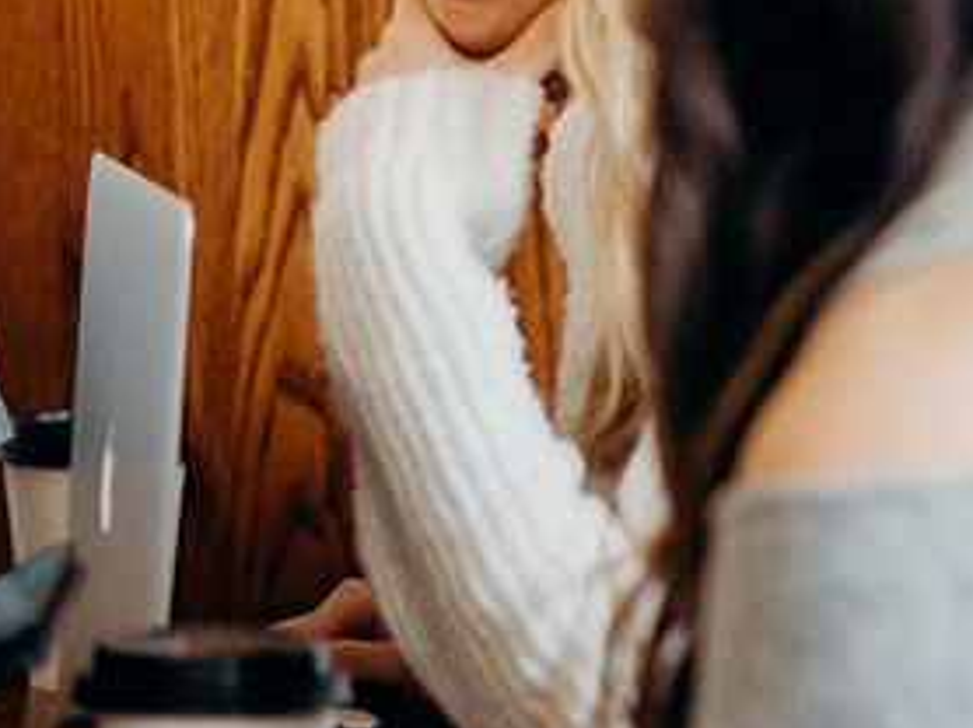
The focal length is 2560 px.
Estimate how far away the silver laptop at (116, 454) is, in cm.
107.9
